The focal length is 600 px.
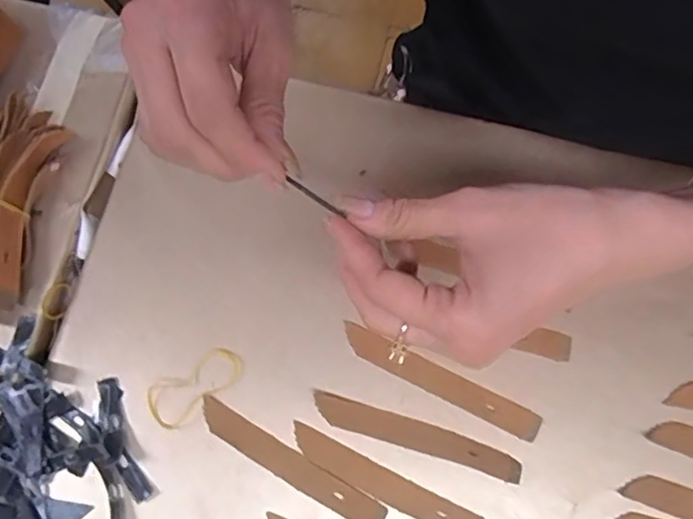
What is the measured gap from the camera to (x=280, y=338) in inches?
14.71

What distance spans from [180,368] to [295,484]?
0.098m

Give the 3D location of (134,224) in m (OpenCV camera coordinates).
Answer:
(-0.137, -0.022, 0.388)

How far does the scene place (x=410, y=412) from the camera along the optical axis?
36.2 cm

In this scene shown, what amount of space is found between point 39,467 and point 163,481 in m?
0.072

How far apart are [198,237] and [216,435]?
0.407 feet

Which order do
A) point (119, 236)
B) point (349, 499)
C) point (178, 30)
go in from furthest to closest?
point (119, 236)
point (349, 499)
point (178, 30)

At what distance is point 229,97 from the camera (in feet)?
0.727

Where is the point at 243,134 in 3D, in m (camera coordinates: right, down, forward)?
(-0.039, -0.047, 0.226)

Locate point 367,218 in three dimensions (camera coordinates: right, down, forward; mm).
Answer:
(9, -18, 255)

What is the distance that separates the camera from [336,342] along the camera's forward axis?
37.1 cm

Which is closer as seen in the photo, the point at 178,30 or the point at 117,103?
the point at 178,30

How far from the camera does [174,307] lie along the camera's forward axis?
0.380 m

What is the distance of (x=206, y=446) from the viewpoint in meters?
0.356

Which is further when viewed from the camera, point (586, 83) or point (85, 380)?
point (85, 380)

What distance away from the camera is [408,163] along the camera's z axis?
0.398 m

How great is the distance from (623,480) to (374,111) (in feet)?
0.895

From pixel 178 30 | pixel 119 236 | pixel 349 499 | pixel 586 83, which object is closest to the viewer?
pixel 178 30

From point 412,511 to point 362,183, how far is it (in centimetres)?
20.2

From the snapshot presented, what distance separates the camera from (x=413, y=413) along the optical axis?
0.362 metres

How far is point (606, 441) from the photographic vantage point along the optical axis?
35.2 cm

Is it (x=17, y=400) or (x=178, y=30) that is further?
(x=17, y=400)

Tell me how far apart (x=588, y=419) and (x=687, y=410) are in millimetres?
60
